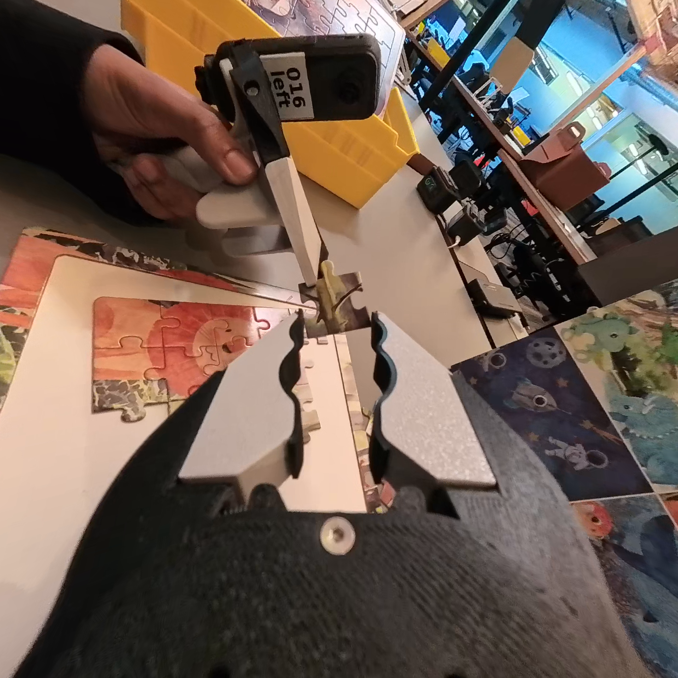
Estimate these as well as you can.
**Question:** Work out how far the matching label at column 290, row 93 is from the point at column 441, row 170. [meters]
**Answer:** 0.453

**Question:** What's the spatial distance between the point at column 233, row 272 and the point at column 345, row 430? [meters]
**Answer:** 0.153

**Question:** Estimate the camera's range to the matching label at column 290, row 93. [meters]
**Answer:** 0.203

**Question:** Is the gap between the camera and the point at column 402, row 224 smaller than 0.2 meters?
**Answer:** no

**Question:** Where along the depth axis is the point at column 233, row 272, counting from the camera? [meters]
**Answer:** 0.228

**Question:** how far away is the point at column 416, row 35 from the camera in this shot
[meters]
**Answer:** 3.097

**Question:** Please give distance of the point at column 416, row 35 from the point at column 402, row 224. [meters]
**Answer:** 4.147

